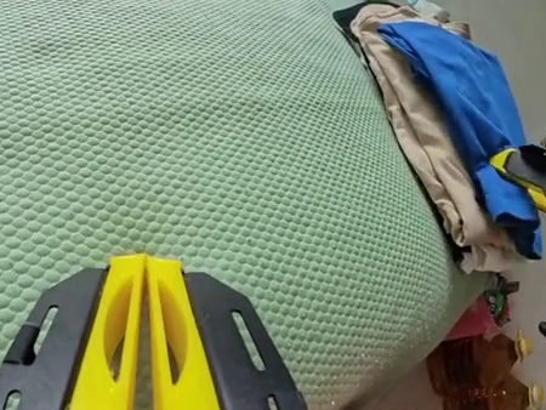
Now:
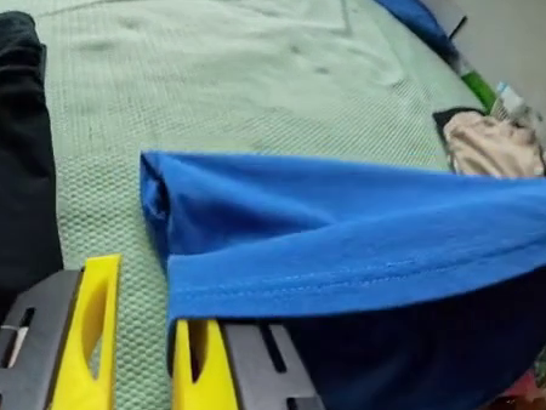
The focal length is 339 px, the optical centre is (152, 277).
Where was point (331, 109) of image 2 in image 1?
out of view
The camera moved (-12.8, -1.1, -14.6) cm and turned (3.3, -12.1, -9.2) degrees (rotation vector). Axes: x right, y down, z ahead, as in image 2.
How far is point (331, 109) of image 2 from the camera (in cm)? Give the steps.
Same point in image 1: out of view, so can't triangulate
Estimated depth ≈ 42.4 cm
